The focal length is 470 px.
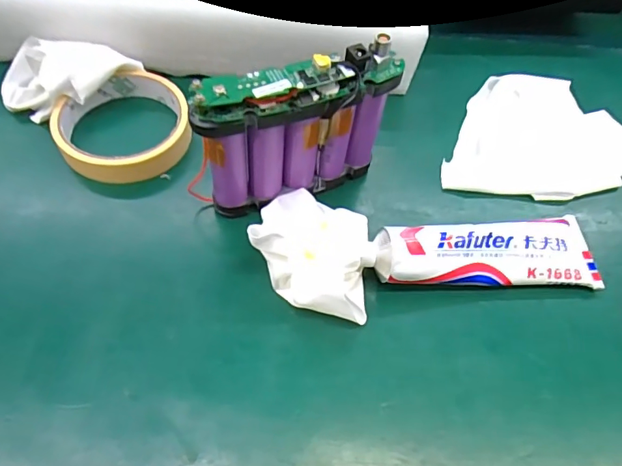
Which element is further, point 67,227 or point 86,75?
point 86,75

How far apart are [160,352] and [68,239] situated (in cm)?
9.3

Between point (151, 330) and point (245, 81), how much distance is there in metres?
0.142

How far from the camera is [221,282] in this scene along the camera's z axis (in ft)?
0.914

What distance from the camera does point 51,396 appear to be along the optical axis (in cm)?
23.6

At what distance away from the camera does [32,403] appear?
23.3 centimetres

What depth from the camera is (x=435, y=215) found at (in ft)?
1.019

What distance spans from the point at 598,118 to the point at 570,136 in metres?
0.032

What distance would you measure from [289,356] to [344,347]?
0.098 ft

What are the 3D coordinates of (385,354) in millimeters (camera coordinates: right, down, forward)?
(40, 66, 258)

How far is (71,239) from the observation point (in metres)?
0.280

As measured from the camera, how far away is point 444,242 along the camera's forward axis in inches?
10.43

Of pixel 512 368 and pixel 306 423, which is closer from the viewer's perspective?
pixel 306 423

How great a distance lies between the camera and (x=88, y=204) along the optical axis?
0.297 meters

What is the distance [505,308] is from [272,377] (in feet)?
0.463

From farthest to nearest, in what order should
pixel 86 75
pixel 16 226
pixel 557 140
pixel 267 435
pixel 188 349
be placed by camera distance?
pixel 557 140, pixel 86 75, pixel 16 226, pixel 188 349, pixel 267 435

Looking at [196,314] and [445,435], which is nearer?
[445,435]

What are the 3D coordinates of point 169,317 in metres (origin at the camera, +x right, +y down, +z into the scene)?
(-0.079, 0.047, 0.264)

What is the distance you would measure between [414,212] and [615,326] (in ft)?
0.435

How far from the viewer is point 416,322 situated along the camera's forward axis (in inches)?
10.66

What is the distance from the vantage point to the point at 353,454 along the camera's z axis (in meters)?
0.228

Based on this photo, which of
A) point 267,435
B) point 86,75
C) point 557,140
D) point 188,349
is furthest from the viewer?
point 557,140

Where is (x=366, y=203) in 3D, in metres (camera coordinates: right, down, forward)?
(0.036, -0.020, 0.315)
